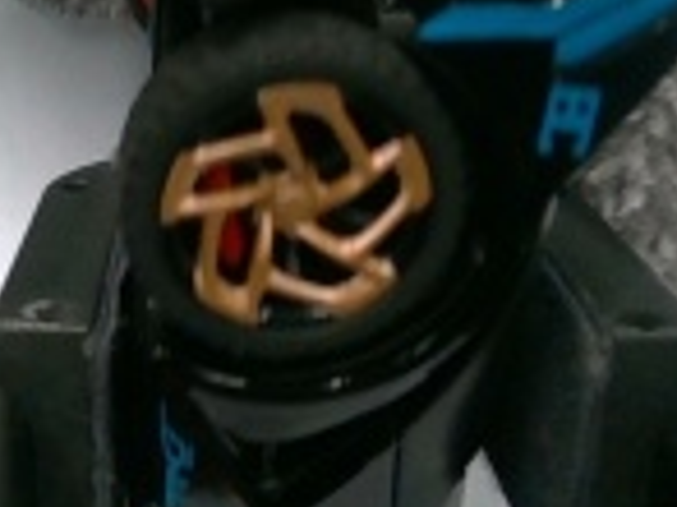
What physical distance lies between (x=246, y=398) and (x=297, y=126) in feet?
0.068

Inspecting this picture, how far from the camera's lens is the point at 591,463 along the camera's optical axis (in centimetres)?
7.7

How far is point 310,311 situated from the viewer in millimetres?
74

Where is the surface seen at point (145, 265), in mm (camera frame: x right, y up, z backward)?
(-14, -1, -72)

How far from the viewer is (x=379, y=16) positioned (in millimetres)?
70

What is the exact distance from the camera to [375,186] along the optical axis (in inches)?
2.84

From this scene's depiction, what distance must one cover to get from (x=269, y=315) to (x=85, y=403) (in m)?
0.015

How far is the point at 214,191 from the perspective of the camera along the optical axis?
0.071 metres

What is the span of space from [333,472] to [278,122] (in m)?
0.030

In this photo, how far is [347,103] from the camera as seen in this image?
70 millimetres

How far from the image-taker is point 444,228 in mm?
72

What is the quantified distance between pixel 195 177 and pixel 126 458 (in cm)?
2.6

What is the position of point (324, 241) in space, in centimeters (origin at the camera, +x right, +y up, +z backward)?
(-0.1, 0.1, -7.2)

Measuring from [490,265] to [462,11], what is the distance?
0.019 meters

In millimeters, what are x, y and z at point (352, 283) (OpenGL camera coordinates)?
(1, -2, -73)

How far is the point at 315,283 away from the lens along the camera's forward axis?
73mm

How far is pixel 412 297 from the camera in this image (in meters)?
0.074

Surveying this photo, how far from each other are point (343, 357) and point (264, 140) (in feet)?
0.057
